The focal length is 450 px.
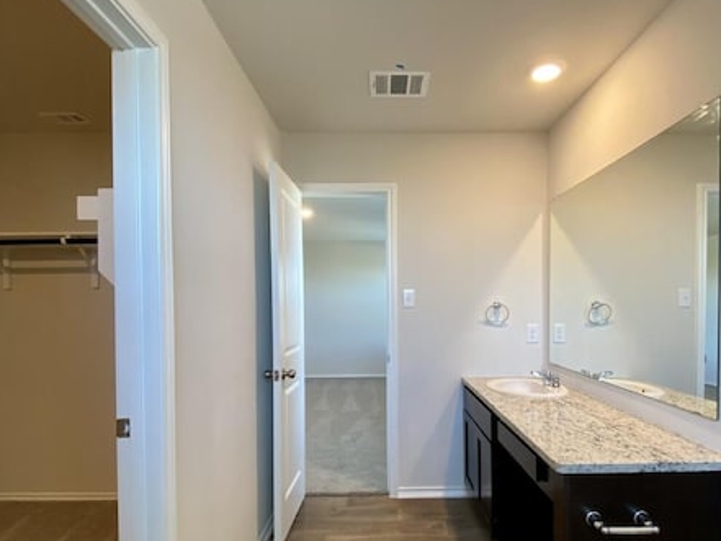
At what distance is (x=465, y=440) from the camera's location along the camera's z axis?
2785mm

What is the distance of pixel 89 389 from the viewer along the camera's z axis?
2.99 m

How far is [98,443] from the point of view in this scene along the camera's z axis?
2.96 m

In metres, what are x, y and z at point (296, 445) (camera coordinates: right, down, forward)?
(-0.39, 1.09, 2.73)

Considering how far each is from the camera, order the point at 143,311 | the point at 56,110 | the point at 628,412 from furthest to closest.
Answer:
the point at 56,110, the point at 628,412, the point at 143,311

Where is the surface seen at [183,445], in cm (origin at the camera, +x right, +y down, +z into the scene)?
(-58, 58, 149)

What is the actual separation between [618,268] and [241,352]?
6.13 ft

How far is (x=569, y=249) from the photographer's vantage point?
261 cm

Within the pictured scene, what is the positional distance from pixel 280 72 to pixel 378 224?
13.5ft

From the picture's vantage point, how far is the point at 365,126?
2.95 m

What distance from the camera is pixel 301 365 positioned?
2932mm

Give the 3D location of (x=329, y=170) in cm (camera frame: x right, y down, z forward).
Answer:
(-19, -63, 306)

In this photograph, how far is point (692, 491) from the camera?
128 centimetres

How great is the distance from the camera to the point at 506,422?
1872 millimetres

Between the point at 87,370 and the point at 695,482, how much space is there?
3.29 meters

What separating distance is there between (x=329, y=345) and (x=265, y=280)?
4968 millimetres

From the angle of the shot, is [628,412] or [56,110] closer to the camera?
[628,412]

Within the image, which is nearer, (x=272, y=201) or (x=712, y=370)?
(x=712, y=370)

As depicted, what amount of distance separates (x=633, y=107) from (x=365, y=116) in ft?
4.71

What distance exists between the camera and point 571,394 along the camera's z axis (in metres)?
2.35

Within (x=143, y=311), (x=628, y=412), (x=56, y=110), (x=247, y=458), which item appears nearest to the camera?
(x=143, y=311)

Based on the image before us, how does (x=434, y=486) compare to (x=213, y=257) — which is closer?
(x=213, y=257)

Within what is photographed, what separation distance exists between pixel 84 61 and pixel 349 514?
2677 mm
